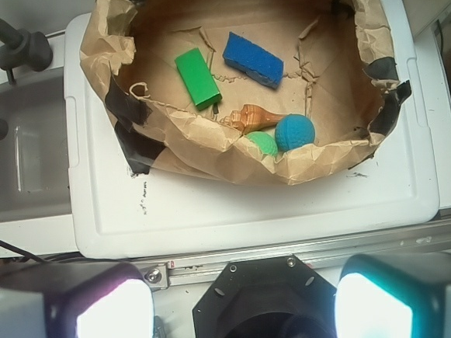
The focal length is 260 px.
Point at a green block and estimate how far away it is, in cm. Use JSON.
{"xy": [198, 78], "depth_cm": 26.5}
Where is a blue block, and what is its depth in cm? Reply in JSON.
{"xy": [253, 60], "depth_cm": 26.9}
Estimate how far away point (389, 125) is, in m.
0.175
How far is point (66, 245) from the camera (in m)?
0.285
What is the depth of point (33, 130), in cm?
33.4
